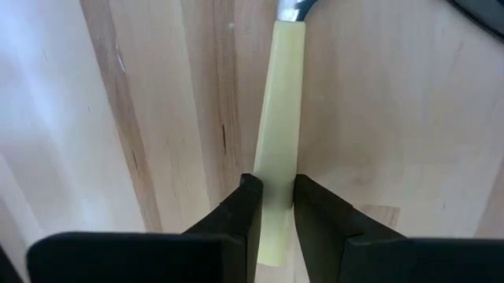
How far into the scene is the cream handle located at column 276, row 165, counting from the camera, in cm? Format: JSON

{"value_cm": 9}

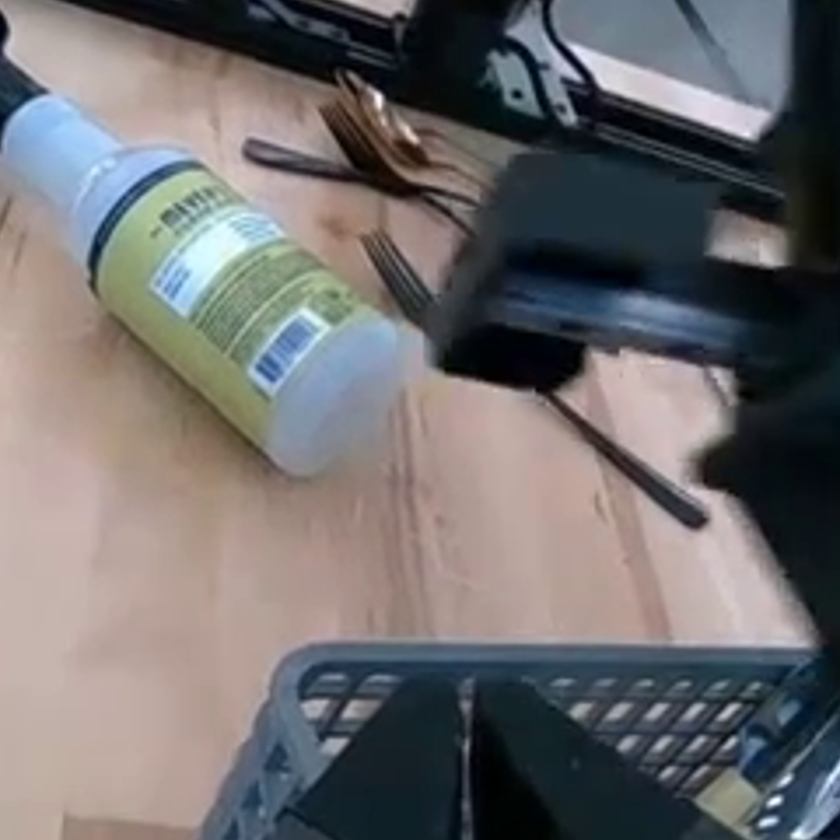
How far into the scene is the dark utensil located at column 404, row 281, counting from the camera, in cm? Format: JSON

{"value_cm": 55}

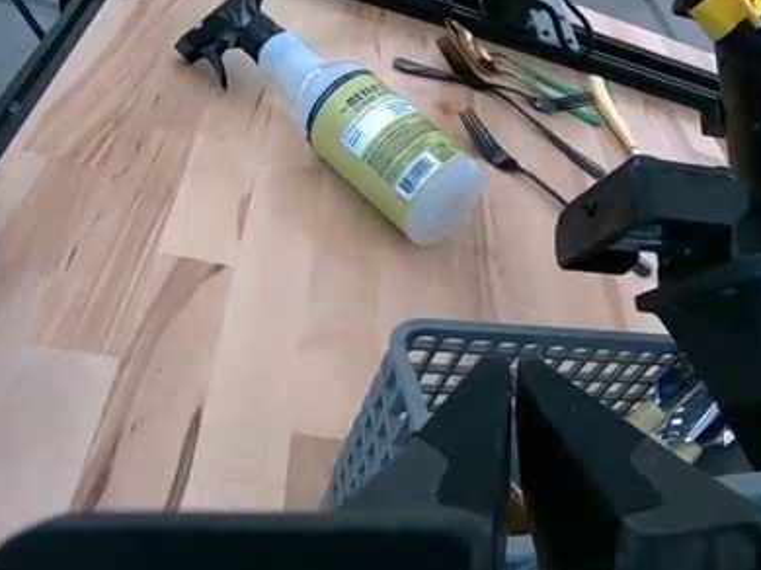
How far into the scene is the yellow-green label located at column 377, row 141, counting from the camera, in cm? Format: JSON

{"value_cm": 41}

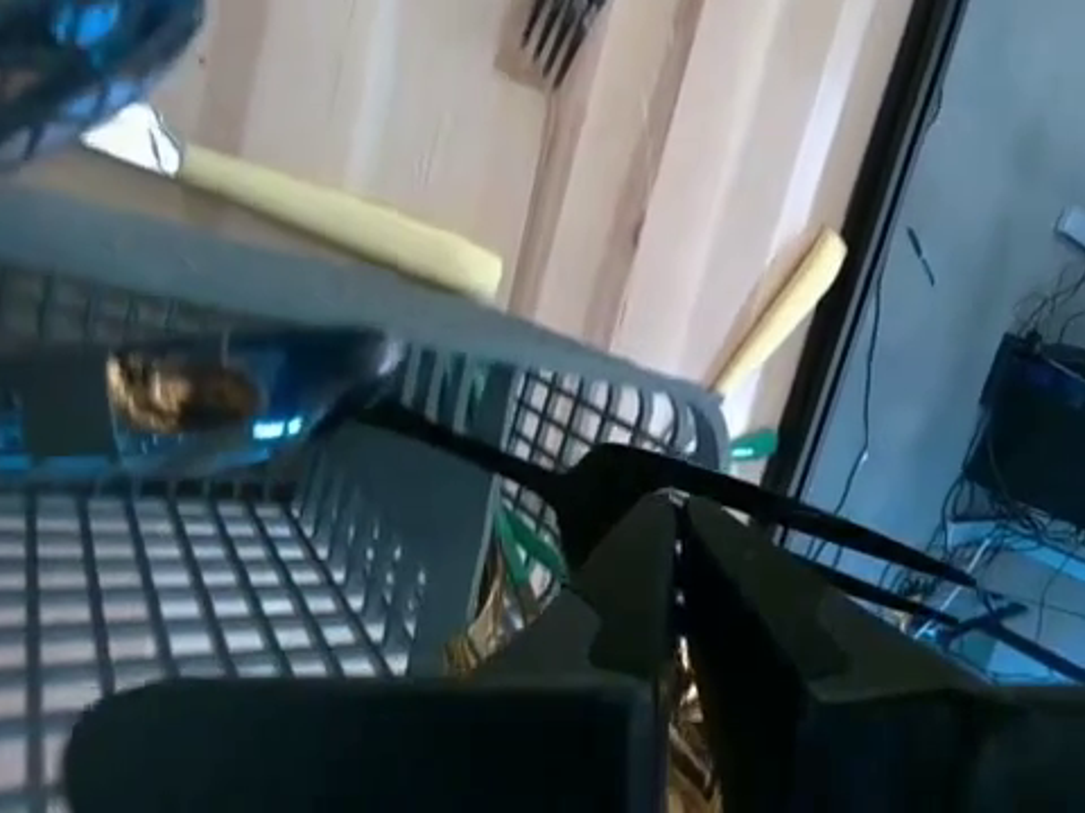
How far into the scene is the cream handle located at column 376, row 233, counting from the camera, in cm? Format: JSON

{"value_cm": 25}

